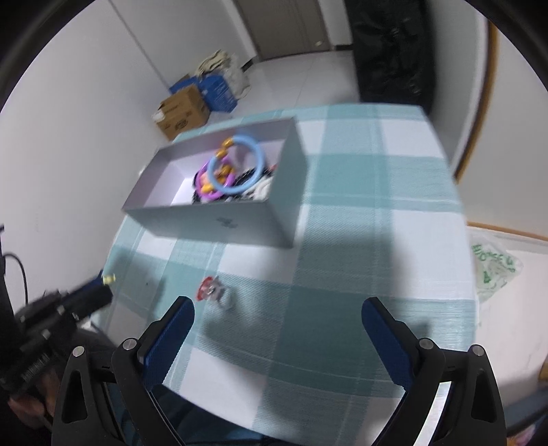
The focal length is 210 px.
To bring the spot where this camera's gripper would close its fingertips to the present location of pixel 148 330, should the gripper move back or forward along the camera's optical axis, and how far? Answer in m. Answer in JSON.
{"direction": "back", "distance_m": 0.057}

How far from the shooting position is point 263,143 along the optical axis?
0.643ft

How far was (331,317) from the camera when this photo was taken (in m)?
0.138

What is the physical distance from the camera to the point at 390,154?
18.8cm

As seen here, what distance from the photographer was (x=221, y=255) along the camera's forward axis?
0.628 feet

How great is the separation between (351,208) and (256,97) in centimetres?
149.1

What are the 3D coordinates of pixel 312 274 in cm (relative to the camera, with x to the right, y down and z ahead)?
(2.6, 2.8, 15.8)

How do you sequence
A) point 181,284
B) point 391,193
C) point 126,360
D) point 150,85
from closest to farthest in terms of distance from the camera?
point 126,360 → point 391,193 → point 181,284 → point 150,85

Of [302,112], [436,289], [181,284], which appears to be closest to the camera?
[436,289]

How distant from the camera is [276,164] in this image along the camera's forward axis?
13.5 centimetres

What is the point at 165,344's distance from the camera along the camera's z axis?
73 millimetres

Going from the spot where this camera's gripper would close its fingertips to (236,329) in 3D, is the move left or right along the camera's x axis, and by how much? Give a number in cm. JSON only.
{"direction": "left", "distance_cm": 3.5}

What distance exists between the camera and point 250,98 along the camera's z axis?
4.247ft

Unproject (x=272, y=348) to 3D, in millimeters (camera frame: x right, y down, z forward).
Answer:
(-4, 80, 139)

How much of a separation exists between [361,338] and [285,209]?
10.6cm

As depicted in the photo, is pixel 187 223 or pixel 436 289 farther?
pixel 187 223

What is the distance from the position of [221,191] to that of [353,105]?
0.742 feet

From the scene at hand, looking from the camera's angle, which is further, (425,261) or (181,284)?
(181,284)

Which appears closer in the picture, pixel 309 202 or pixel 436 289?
pixel 436 289

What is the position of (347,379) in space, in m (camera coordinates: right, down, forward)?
(0.046, 0.094, 0.113)

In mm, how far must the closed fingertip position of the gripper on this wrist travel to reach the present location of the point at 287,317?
28

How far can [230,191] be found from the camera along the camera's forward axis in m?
0.206

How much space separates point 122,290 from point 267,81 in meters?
1.813

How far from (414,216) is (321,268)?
0.300 ft

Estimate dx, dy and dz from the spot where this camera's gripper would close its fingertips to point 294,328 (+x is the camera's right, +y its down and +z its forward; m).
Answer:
(0.010, 0.028, 0.013)

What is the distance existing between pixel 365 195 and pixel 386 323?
0.127 meters

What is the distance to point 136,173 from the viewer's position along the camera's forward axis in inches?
36.99
